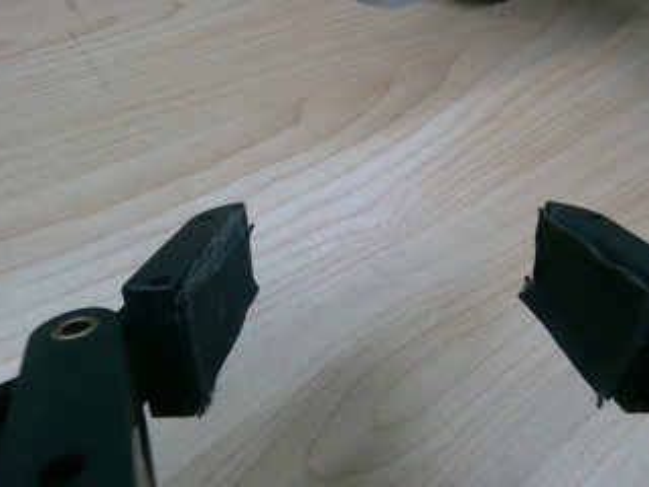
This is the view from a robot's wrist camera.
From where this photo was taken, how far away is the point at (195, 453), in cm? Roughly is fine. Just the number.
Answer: 12
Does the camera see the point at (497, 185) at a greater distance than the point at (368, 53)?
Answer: No.
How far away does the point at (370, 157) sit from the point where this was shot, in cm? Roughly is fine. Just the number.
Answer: 18
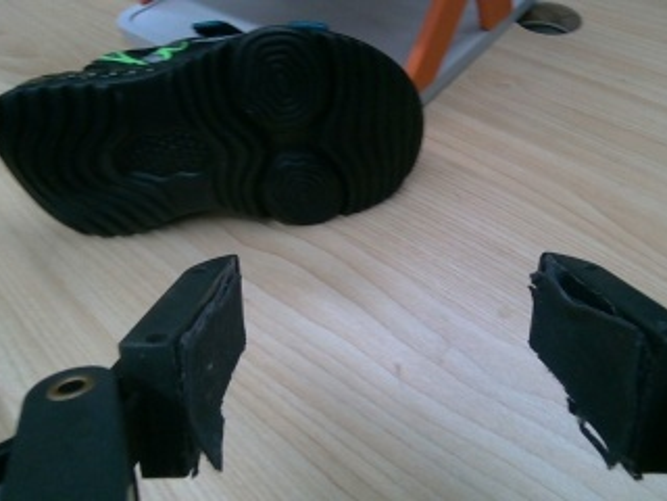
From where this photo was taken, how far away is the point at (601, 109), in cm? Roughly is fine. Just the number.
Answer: 27
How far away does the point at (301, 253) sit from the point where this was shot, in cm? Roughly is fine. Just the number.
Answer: 22
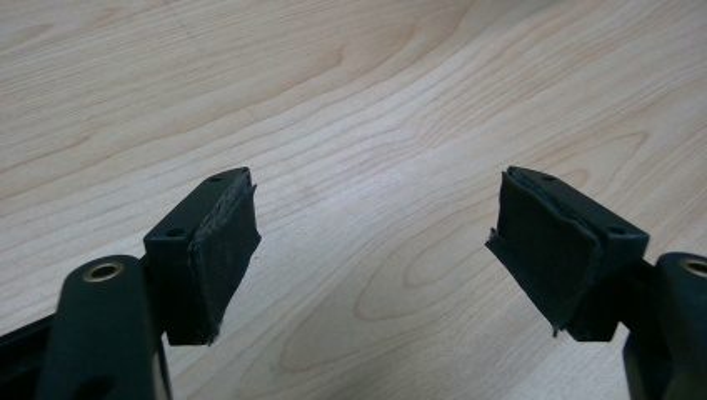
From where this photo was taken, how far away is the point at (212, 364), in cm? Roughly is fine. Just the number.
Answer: 12
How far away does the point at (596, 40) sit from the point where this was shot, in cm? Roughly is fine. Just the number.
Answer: 22
